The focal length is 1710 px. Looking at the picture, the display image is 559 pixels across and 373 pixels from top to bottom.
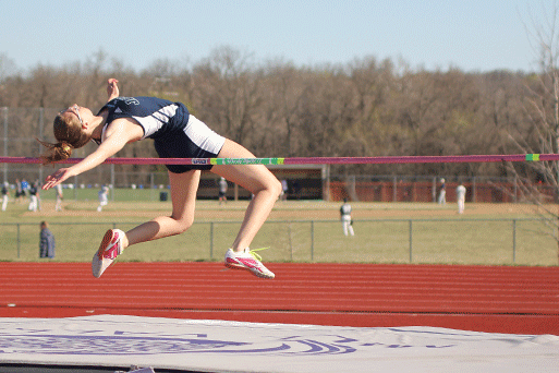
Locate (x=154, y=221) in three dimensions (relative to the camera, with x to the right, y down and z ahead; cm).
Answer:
(-76, 21, 1035)

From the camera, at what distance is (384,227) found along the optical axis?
59614 millimetres

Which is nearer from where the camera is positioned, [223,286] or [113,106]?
[113,106]

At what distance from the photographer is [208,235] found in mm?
54012

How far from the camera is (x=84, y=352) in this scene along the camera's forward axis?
7.58 meters

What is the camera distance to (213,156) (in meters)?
10.3

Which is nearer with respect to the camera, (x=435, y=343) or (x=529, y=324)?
(x=435, y=343)

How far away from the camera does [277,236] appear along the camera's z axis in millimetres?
50609

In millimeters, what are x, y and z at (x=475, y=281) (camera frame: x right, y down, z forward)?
(3303, 1606, 28897)

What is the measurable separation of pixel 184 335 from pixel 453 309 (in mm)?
14673

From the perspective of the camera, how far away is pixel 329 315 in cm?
2325

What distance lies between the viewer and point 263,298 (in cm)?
2619

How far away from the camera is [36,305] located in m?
24.9

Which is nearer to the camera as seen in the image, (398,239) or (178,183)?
(178,183)

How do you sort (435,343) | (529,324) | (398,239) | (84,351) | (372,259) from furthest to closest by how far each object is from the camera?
(398,239), (372,259), (529,324), (435,343), (84,351)

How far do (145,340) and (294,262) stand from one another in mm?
26524

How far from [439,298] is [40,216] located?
4648 cm

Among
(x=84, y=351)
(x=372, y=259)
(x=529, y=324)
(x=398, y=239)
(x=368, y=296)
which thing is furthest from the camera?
(x=398, y=239)

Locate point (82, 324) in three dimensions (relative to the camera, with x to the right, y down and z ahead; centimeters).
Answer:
(-125, 87, 1080)

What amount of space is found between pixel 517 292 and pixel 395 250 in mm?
18153

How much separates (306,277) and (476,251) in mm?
15471

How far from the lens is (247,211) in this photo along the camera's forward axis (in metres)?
11.1

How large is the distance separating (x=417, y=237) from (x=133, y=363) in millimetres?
46677
